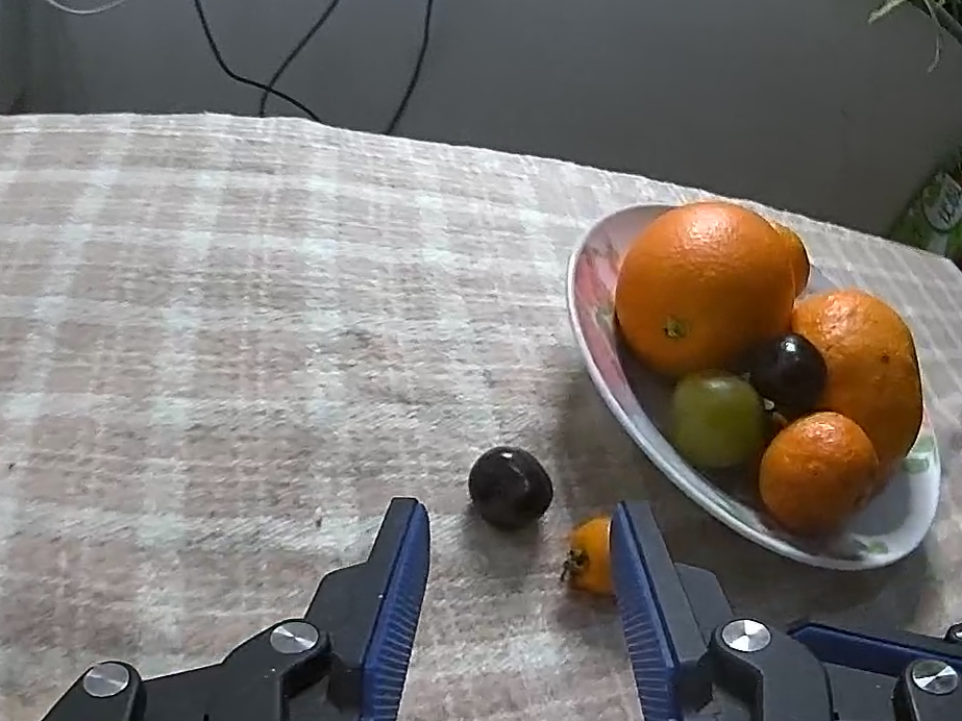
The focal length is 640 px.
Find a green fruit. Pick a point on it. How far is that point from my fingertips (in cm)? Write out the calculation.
Where the fingertips would meet: at (519, 518), depth ≈ 13.1 cm
Green fruit: at (715, 407), depth ≈ 19.3 cm
Forward = object depth - fingertip depth = 19.3 - 13.1 = 6.2 cm
Right of the fingertips ≈ 6.1 cm
Down from the fingertips ≈ -1.7 cm
Total distance = √(forward² + right² + down²) = √(6.2² + 6.1² + (-1.7)²) = 8.9 cm
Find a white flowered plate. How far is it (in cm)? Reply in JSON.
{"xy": [894, 521], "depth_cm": 20.5}
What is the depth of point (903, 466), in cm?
23.1
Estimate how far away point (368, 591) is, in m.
0.09
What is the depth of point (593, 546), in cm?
17.0
